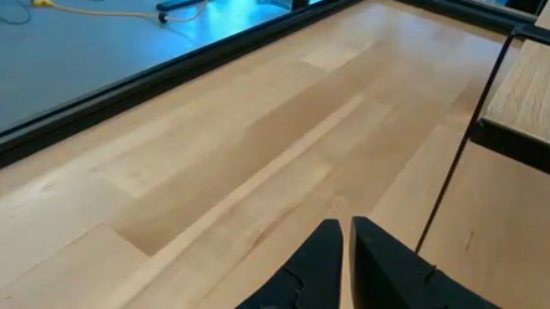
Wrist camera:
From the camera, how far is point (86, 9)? 2527 mm, roughly.
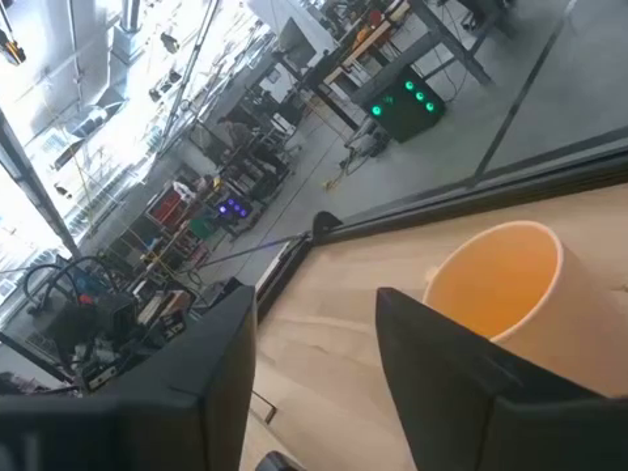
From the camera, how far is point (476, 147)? 2134 mm, roughly.
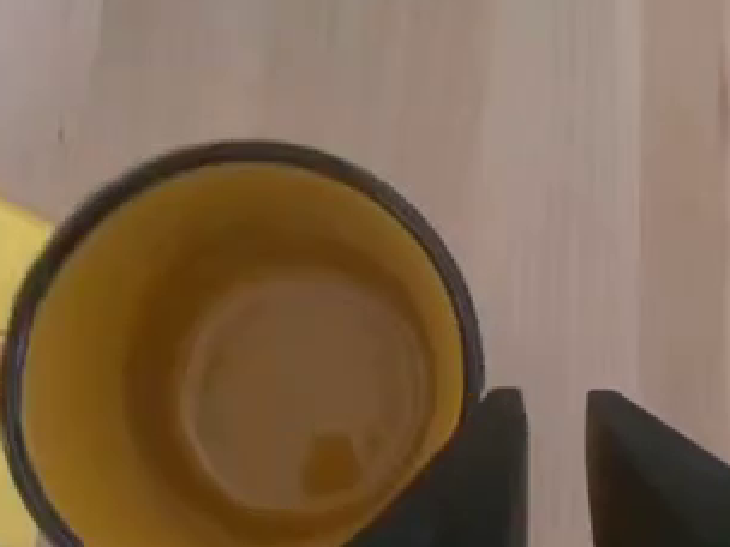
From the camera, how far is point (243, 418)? 265 mm, roughly.
